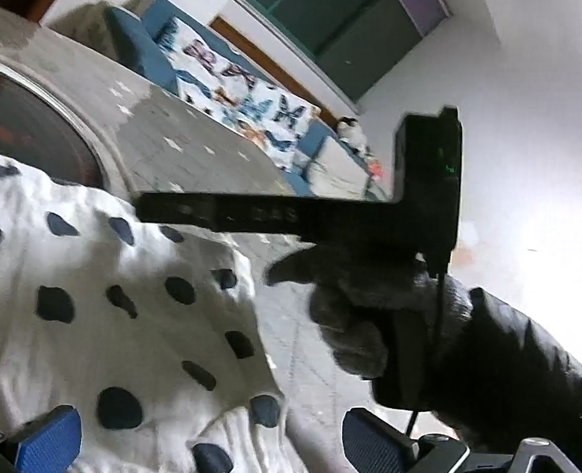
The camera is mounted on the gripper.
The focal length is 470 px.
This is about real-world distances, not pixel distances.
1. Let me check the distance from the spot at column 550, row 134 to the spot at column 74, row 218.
140.8 inches
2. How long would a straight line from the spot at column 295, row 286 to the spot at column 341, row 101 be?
137.0 inches
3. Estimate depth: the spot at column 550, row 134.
119.0 inches
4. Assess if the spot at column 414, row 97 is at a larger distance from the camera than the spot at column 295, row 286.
yep
